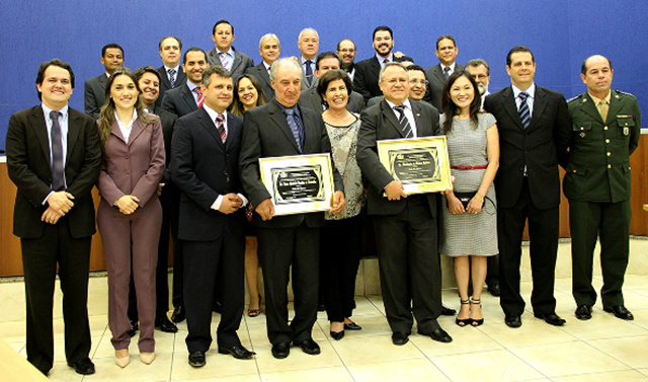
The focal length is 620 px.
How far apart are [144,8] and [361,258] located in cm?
389

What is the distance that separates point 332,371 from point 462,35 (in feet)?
17.2

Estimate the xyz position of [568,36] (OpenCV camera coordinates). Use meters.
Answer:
(3.03, -1.91, 7.69)

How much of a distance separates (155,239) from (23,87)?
162 inches

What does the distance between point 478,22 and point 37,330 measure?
607 centimetres

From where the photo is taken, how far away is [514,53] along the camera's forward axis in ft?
14.0

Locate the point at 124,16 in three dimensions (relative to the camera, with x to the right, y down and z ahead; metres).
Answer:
(-2.22, -1.94, 6.90)

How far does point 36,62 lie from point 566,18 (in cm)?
625

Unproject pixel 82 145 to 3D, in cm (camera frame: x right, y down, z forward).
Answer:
(-138, -26, 354)

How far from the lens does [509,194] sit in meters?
4.22

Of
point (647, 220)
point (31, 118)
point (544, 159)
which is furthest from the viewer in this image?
point (647, 220)

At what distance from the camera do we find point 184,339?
4.14 m

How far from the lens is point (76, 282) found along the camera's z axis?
11.7ft

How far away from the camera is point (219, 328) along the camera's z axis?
383cm

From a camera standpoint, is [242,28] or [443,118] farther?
[242,28]

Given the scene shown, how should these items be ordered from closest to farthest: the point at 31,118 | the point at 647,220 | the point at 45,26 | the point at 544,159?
the point at 31,118 < the point at 544,159 < the point at 647,220 < the point at 45,26

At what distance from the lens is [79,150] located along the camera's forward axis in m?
3.53

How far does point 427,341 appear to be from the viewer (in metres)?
3.95

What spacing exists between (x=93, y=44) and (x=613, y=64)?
20.5ft

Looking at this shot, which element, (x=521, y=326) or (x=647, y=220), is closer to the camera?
(x=521, y=326)

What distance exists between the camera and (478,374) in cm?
337

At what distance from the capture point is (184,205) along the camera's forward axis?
3.65 metres

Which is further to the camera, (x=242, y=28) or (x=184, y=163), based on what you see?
(x=242, y=28)
